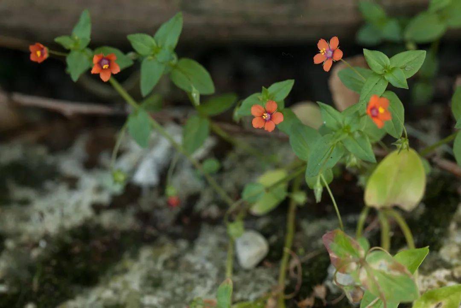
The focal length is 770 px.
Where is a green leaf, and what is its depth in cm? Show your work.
Position in the image: (397, 181)
Edge pixels: (369, 205), (420, 160)
Size in pixels = √((420 − 369)² + (205 − 160)²) = 68 px
True size ≈ 2.3 cm
Depth = focal length × true size ÷ size in pixels = 770 × 2.3 ÷ 68 = 26.0 cm
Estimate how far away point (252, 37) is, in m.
0.322
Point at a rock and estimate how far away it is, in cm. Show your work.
Position in the image: (251, 249)
Edge pixels: (245, 268), (255, 231)
Size in pixels = √((255 − 245)² + (268 − 231)²) = 38 px
True size ≈ 1.4 cm
Depth = focal length × true size ÷ size in pixels = 770 × 1.4 ÷ 38 = 28.4 cm
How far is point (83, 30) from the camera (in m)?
0.255
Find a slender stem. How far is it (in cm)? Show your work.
Position in the image: (174, 143)
Edge pixels: (110, 78), (233, 203)
Size in pixels = √((233 − 110)² + (203 − 78)²) = 175 px
True size ≈ 6.4 cm
Depth = focal length × true size ÷ size in pixels = 770 × 6.4 ÷ 175 = 28.2 cm
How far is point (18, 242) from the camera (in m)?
0.285
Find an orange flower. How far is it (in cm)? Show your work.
Position in the image: (328, 52)
Edge pixels: (323, 69), (335, 36)
Size in pixels = √((335 − 323)² + (69 − 36)²) = 35 px
True size ≈ 1.1 cm
Depth = focal length × true size ÷ size in pixels = 770 × 1.1 ÷ 35 = 24.2 cm
